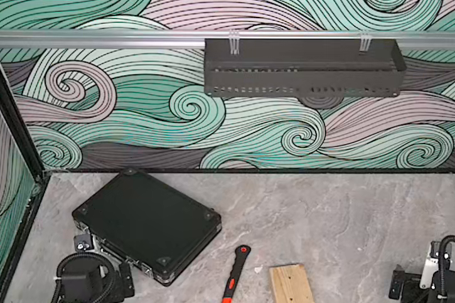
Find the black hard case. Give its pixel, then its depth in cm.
(136, 215), 105.9 cm
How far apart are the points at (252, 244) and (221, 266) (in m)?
0.10
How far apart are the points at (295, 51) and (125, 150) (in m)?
0.53
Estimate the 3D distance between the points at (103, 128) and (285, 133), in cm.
46.7
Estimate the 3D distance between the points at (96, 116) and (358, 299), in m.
0.76
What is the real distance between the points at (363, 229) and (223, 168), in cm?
41.3
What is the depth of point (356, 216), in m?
1.14
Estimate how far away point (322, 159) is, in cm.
125.3
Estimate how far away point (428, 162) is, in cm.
127.3
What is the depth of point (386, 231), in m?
1.11
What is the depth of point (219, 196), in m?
1.19
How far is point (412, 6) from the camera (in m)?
0.93
